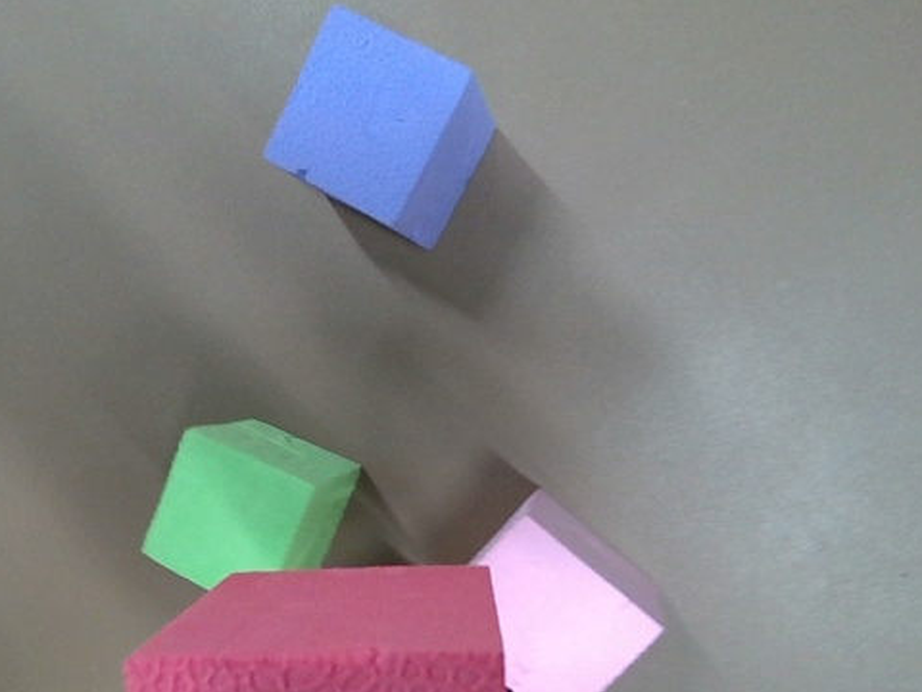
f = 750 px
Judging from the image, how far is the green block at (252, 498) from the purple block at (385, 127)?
roughly 0.148 m

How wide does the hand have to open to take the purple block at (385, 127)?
roughly 0.077 m

